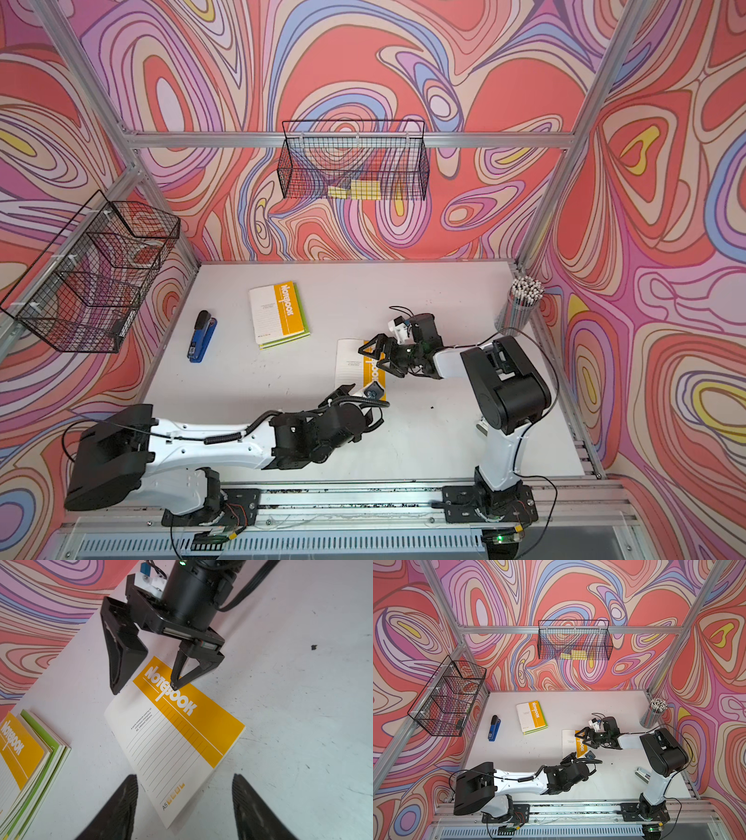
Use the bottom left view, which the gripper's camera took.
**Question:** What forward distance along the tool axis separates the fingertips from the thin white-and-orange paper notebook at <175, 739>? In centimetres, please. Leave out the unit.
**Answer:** 11.3

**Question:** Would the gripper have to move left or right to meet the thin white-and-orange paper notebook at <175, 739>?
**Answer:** left

